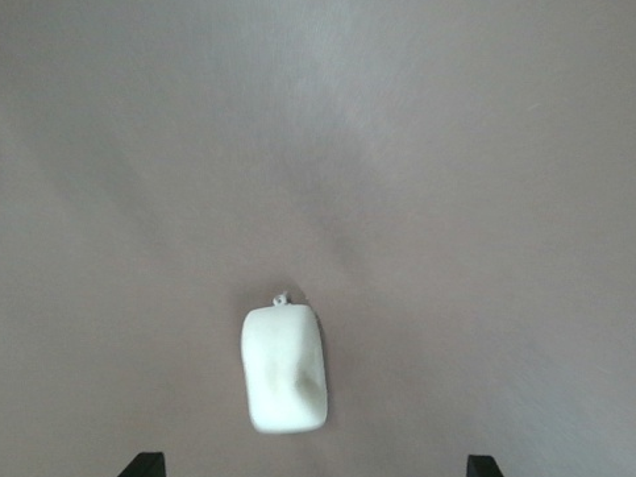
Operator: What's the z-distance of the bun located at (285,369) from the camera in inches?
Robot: 9.6 inches
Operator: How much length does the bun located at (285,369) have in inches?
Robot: 2.8 inches
